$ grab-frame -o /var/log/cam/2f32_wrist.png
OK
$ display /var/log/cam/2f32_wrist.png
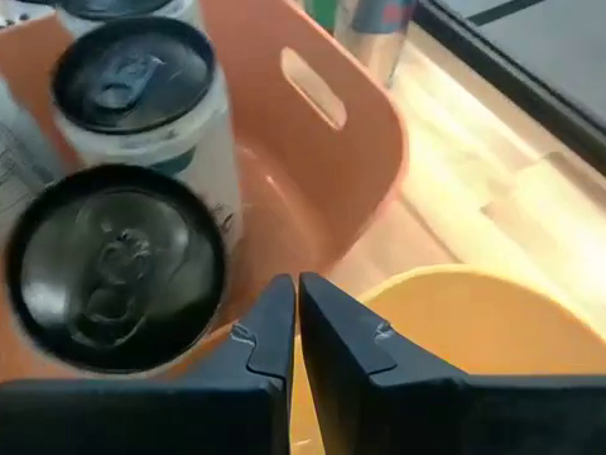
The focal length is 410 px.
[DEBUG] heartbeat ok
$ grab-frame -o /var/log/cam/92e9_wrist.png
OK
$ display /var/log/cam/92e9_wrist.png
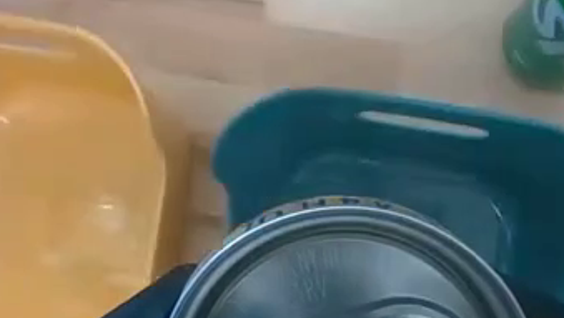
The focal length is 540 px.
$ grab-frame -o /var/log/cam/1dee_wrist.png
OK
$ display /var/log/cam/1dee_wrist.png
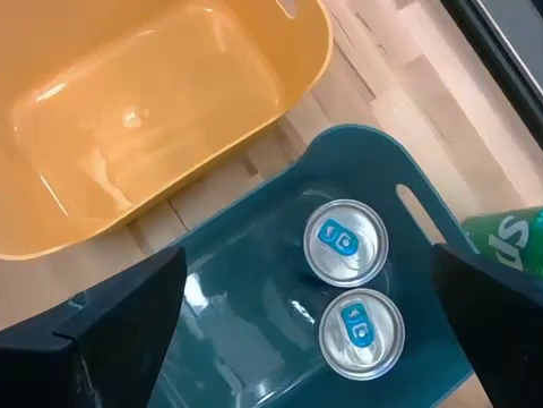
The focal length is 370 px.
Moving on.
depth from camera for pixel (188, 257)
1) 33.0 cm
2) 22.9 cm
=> 1
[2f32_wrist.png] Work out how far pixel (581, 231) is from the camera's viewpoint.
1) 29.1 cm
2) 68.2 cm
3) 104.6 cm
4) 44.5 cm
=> 1
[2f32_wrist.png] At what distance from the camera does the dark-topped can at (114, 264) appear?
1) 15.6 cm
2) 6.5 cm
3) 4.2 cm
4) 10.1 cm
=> 4
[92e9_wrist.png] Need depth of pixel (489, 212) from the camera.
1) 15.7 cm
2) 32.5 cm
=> 2
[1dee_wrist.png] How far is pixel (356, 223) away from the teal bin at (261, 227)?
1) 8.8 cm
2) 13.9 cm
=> 2
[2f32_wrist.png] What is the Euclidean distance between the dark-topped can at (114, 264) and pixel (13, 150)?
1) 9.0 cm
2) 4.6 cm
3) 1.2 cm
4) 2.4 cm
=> 1
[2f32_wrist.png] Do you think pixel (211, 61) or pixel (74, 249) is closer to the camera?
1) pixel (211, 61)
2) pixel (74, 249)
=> 2
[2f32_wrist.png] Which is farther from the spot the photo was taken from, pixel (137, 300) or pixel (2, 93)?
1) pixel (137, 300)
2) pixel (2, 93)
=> 2
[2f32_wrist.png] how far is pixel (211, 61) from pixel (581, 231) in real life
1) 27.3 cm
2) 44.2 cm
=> 1
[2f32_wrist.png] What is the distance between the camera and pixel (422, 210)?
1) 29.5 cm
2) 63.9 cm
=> 1
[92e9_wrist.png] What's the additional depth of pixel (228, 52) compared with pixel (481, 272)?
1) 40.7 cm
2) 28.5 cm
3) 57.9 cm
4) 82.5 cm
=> 2
